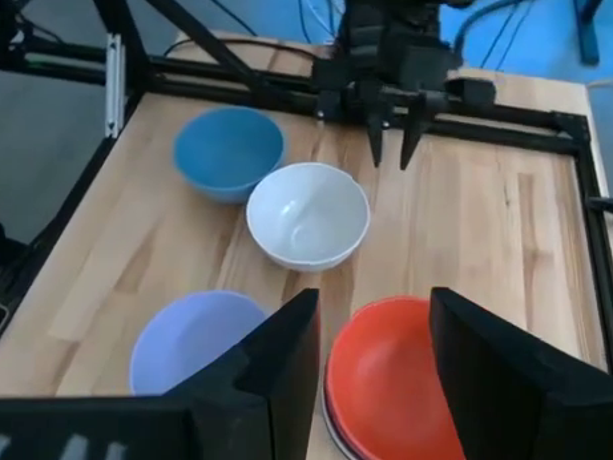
**Which is farther from the spot the photo was taken from, the point at 591,375 or the point at 531,154? Answer in a sentence.**
Of the two, the point at 591,375 and the point at 531,154, the farther is the point at 531,154.

**Camera distance of the point at 1,314, in millimeters? Tell me briefly.**
The point at 1,314 sits 528 mm from the camera.

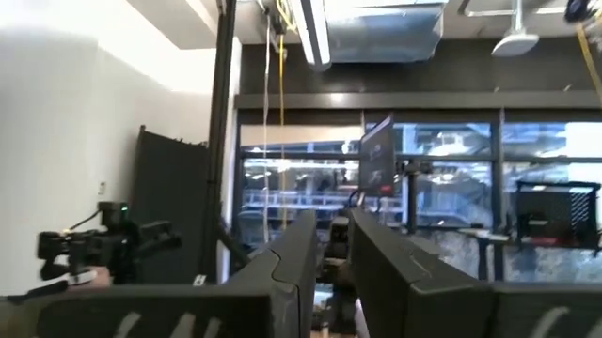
**Which is farther from the spot the photo was taken from, the point at 576,212 or the point at 55,216? Answer in a sentence.**
Of the two, the point at 576,212 and the point at 55,216, the farther is the point at 55,216.

**Camera distance of the point at 31,24, in millimeters? Tell me briefly.**
The point at 31,24 sits 2269 mm from the camera.

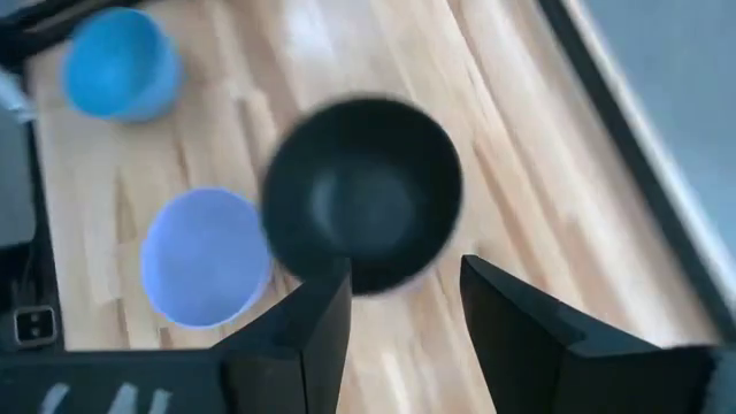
**Which is farther from the spot the photo was taken from, the point at 262,86 or the point at 458,351? Answer in a sentence.**
Of the two, the point at 262,86 and the point at 458,351, the farther is the point at 262,86.

**Camera distance of the point at 542,254, in millimeters? Tell me briefly.**
The point at 542,254 sits 400 mm from the camera.

